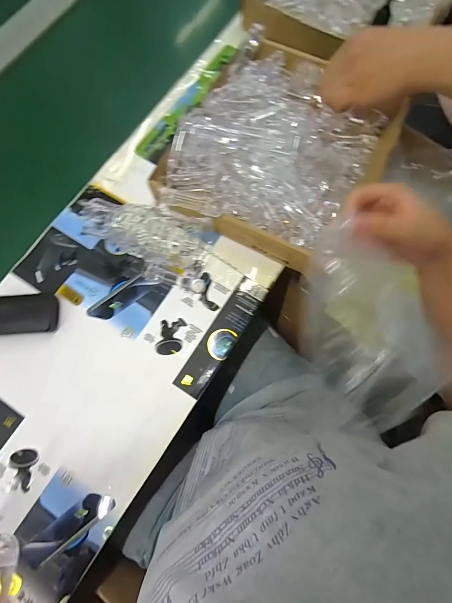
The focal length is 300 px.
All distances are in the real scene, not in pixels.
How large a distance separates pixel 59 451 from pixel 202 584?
0.804ft

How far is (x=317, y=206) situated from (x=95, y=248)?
1.076ft

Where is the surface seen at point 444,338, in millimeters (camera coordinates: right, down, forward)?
(241, 41, 328)

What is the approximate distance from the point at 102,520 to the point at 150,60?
2.963 feet

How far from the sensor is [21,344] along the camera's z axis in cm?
40.7

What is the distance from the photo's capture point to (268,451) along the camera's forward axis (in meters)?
0.30

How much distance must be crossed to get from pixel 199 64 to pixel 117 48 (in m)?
0.28

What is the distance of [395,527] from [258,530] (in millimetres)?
105

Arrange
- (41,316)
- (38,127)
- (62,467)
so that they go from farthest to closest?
(38,127)
(41,316)
(62,467)

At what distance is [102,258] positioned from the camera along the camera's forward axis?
44.2 cm

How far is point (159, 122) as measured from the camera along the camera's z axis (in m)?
0.50

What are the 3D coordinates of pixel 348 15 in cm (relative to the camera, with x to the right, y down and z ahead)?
(21.6, -50.4, 52.5)

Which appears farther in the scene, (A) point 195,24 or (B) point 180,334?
(A) point 195,24

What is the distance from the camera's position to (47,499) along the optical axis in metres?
0.36

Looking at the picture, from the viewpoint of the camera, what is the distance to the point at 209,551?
0.815ft

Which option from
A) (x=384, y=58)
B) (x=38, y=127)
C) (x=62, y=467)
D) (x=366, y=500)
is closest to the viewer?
(x=366, y=500)

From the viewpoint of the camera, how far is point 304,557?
0.652ft

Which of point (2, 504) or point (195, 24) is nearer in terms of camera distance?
point (2, 504)

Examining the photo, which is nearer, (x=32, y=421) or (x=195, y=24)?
(x=32, y=421)

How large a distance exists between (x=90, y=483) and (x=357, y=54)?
594mm

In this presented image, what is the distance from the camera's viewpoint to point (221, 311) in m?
0.42

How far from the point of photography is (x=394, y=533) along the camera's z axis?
0.576ft

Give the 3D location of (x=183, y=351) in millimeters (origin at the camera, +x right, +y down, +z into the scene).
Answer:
(-59, 69, 410)
